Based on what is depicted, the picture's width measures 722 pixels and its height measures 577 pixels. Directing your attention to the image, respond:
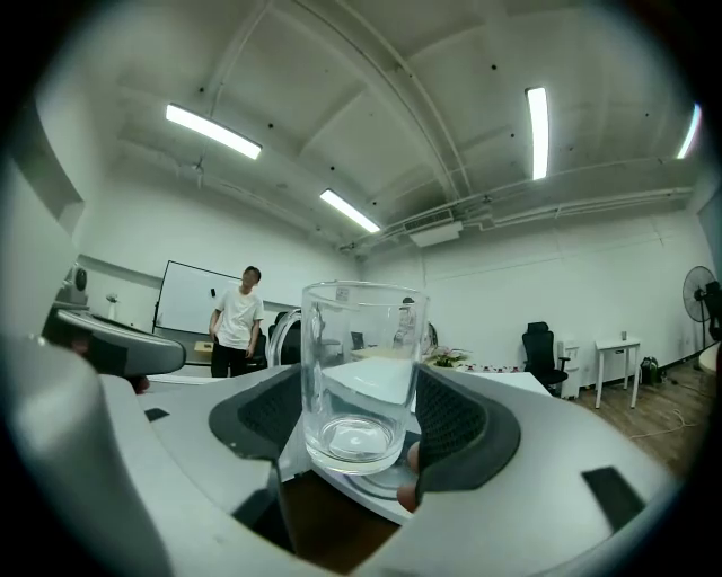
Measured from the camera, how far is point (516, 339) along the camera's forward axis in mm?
2163

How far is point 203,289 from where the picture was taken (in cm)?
194.2

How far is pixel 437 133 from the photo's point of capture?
1.80 m

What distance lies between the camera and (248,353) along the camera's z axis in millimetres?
1541

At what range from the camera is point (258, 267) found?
9.025ft

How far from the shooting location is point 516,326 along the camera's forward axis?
221.5cm

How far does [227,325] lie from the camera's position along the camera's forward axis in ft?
5.04

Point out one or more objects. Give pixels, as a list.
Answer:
- clear glass cup (361, 378)

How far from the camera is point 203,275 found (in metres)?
1.96
